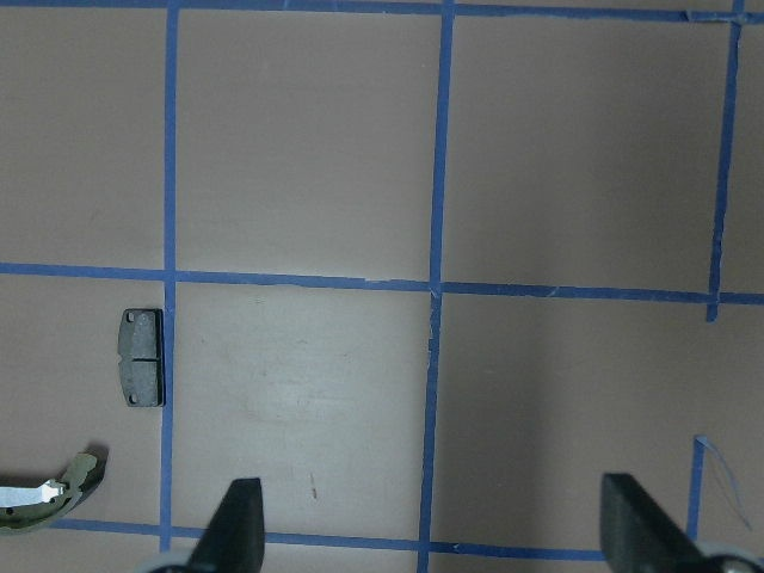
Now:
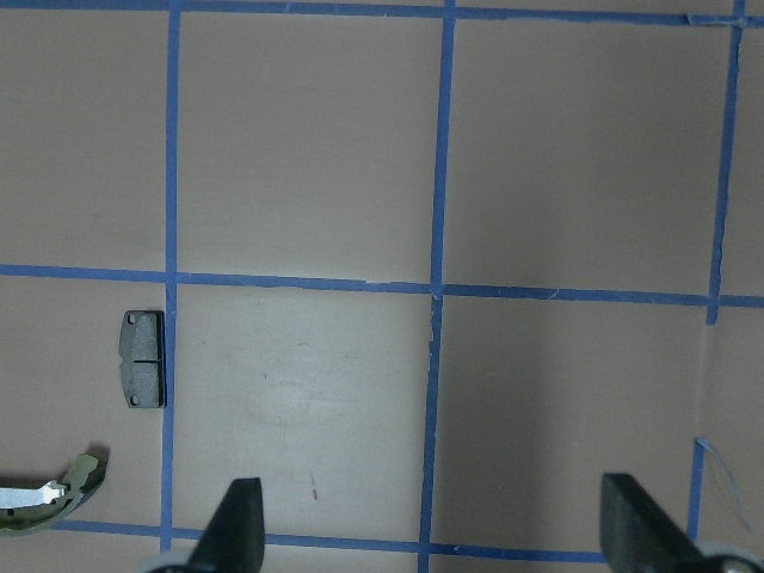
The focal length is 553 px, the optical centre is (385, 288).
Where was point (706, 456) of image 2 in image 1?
[706, 454]
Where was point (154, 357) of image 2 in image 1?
[153, 355]
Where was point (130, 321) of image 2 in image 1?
[129, 320]
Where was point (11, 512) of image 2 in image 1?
[10, 511]
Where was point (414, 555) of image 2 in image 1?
[414, 554]
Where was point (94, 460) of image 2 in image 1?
[93, 458]
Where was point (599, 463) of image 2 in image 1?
[599, 462]
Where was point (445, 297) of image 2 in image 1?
[445, 295]
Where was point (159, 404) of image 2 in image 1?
[158, 402]
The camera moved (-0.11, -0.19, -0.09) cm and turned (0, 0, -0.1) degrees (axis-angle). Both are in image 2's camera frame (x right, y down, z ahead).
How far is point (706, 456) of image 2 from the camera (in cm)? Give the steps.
Match in image 1: (706, 454)
Lens distortion: small
With the camera's turn undone = (706, 454) rotated by (0, 0, 0.1) degrees = (706, 455)
Disparity in y = 455 − 456 = -1 px, too small to triangulate
Estimated depth ≈ 49.3 cm
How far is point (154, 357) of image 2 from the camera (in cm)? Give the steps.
Match in image 1: (153, 355)
Lens distortion: small
With the camera's turn undone = (153, 355) rotated by (0, 0, 0.1) degrees = (153, 355)
Disparity in y = 355 − 357 = -2 px, too small to triangulate
Estimated depth ≈ 49.7 cm
